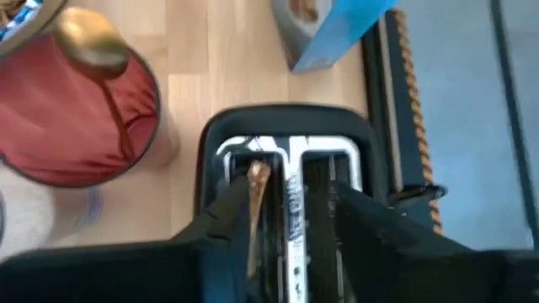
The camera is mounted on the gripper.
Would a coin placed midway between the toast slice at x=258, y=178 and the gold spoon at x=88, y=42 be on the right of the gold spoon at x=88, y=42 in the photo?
Yes.
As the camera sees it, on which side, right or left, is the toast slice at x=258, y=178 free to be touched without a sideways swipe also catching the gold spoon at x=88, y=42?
Right.
